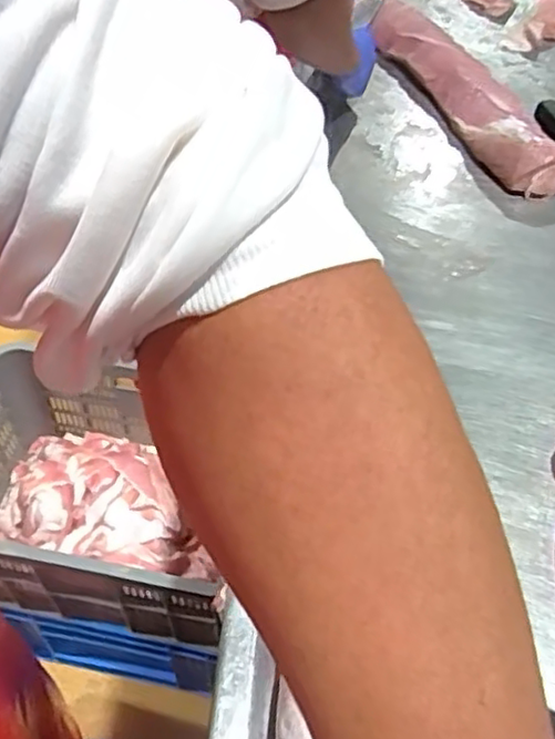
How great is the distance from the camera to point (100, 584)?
38.16 inches

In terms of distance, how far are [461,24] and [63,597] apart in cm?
108.9

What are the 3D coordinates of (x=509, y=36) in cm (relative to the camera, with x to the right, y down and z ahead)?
(35.7, -51.4, 112.6)

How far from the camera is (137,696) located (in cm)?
125.3

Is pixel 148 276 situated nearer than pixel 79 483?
Yes

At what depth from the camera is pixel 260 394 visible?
0.170 m

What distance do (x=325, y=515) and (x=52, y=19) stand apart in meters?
0.124

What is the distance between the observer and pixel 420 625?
163 millimetres

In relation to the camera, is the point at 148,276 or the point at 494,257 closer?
the point at 148,276

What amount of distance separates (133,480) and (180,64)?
1003 mm

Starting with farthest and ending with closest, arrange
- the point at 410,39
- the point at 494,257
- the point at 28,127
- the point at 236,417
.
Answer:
the point at 410,39 > the point at 494,257 > the point at 236,417 > the point at 28,127

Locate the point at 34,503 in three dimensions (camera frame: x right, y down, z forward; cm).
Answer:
(-38.8, 21.5, 110.7)

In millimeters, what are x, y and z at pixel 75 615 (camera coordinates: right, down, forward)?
(-317, 387, 1085)

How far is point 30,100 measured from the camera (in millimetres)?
153

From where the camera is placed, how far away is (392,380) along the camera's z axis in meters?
0.171

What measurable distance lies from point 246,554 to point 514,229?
2.519 feet

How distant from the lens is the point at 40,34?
0.149 meters

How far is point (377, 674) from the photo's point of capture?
0.529 ft

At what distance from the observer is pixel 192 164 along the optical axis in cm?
16.4

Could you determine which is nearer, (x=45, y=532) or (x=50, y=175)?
(x=50, y=175)

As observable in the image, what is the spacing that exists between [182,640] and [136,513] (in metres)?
0.211

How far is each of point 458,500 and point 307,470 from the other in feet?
0.128

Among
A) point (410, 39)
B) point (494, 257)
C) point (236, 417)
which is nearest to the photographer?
point (236, 417)
